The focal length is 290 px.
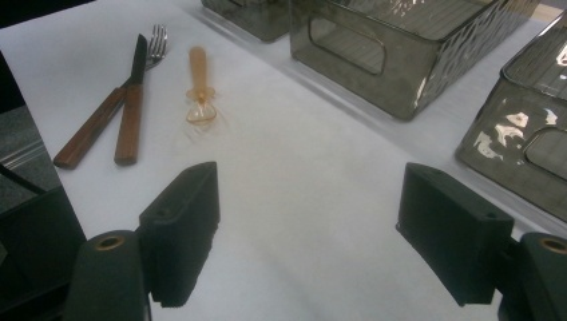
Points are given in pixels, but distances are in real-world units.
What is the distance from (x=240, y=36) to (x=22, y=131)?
4.216ft

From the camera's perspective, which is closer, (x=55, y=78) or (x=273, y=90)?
(x=273, y=90)

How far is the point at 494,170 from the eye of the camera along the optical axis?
20.1 centimetres

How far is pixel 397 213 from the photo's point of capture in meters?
0.200

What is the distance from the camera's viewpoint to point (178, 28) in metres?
0.371

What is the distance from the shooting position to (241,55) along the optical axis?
1.074ft

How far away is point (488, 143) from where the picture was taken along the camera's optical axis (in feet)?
0.636

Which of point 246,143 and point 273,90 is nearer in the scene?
point 246,143

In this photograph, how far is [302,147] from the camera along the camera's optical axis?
0.240 meters

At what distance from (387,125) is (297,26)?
12.8 cm

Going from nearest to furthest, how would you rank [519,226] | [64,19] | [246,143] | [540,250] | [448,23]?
[540,250], [519,226], [246,143], [448,23], [64,19]

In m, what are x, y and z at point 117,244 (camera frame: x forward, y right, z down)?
(0.064, -0.037, 0.018)

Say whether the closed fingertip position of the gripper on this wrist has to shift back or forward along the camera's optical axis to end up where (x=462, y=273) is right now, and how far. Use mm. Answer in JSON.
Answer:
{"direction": "back", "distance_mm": 39}

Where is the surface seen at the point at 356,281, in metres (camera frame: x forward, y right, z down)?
(0.174, 0.044, 0.072)

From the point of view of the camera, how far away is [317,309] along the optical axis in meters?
0.166

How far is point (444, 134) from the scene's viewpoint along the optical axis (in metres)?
0.240

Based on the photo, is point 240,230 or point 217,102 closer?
point 240,230

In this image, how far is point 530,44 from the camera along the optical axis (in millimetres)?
182

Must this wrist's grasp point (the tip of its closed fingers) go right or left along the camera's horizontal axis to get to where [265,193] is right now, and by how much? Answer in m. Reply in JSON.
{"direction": "left", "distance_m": 0.022}

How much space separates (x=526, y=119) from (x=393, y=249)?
10.8 cm

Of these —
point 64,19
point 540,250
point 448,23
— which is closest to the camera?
point 540,250

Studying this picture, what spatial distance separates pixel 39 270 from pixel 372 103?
1.101 feet

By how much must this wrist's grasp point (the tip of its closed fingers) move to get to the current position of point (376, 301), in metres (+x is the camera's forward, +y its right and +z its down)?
(0.054, 0.045, 0.075)

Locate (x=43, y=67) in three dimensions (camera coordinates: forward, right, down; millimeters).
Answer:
(332, -276, -107)

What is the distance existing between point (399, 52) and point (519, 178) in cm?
11.7

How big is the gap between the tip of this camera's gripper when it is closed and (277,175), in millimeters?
113

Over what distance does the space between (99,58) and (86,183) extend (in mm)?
185
